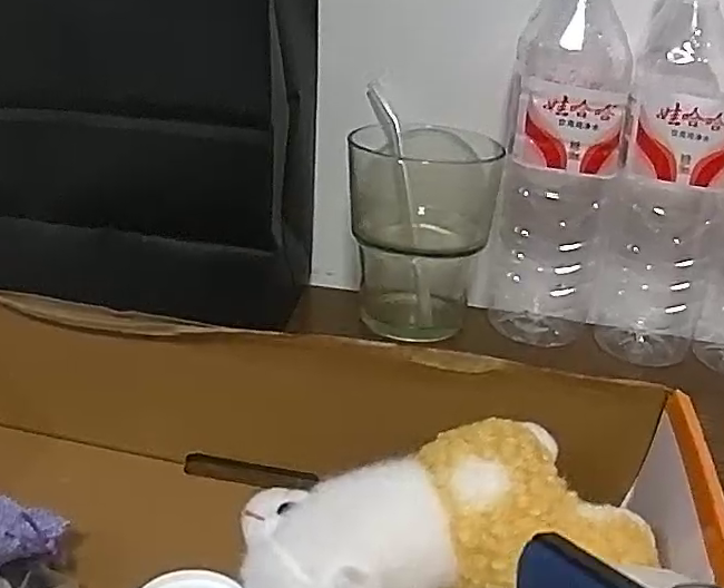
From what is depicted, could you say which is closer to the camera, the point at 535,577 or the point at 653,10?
the point at 535,577

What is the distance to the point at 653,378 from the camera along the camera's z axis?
453mm

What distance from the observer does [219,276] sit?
0.418 meters

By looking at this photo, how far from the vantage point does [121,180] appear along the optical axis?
40.9cm

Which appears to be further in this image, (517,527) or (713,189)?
(713,189)

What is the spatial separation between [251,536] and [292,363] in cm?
8.1

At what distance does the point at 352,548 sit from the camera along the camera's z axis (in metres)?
0.241

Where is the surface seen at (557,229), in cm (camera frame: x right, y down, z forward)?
(10.8, -3.5, 44.7)

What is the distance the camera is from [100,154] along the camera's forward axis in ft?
1.331

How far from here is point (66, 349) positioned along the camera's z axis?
334 millimetres

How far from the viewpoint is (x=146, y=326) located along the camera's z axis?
1.058 ft

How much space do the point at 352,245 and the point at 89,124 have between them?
0.178 meters

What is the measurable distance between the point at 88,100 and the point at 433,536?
27.7 centimetres

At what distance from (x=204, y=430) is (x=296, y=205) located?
0.152m

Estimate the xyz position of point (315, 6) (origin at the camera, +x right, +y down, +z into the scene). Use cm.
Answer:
(-2.3, -16.4, 45.3)

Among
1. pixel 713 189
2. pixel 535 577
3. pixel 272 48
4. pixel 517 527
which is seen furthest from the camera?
pixel 713 189

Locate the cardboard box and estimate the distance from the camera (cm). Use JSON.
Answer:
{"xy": [711, 499], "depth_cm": 23.4}

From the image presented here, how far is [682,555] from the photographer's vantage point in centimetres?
24.5
